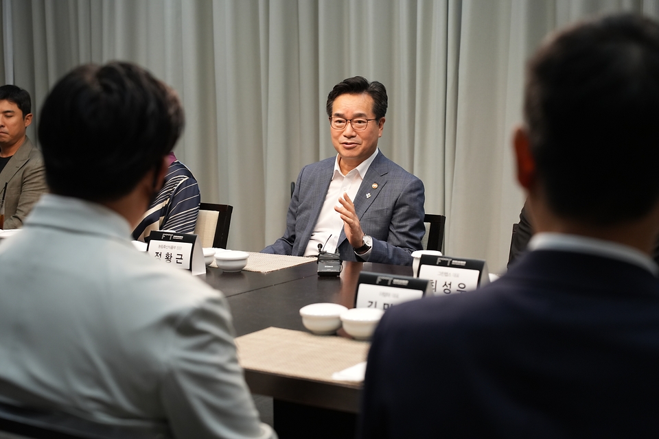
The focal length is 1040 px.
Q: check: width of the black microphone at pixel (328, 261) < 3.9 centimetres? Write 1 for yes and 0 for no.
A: 0
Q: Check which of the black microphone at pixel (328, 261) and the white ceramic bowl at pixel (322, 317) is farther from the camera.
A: black microphone
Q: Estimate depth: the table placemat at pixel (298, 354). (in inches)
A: 83.3
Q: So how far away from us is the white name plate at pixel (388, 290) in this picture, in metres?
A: 2.268
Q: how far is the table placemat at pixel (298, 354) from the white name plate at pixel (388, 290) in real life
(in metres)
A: 0.272
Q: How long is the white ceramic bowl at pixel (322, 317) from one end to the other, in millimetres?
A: 100
